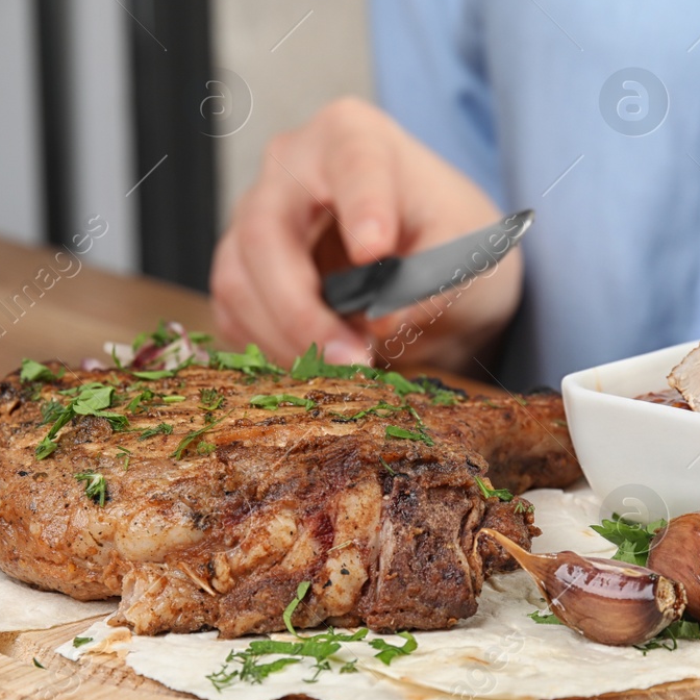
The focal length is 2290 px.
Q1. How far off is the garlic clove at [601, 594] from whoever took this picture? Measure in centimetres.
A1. 49.7 centimeters

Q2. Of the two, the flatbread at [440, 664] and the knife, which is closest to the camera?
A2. the flatbread

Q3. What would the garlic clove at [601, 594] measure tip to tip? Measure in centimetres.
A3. 4.6 centimeters

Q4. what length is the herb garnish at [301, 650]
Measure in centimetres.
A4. 4.5 centimeters

